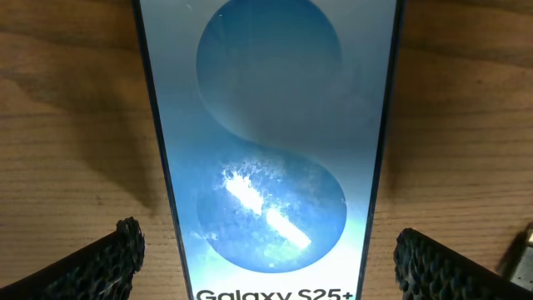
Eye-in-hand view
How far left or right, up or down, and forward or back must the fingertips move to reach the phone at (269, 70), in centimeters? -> right: 0.1 centimetres, up: 5.8 centimetres, forward: 1.2 centimetres
